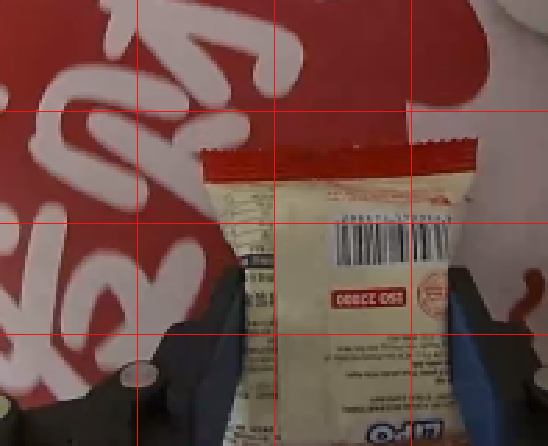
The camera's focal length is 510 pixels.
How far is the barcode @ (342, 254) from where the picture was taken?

4.2 inches

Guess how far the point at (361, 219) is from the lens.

4.3 inches

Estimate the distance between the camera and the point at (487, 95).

5.2 inches

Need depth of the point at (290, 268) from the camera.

4.3 inches

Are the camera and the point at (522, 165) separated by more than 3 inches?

yes

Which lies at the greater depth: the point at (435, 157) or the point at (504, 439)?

the point at (435, 157)

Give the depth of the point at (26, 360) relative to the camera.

5.3 inches

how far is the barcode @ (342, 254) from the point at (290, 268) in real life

0.5 inches

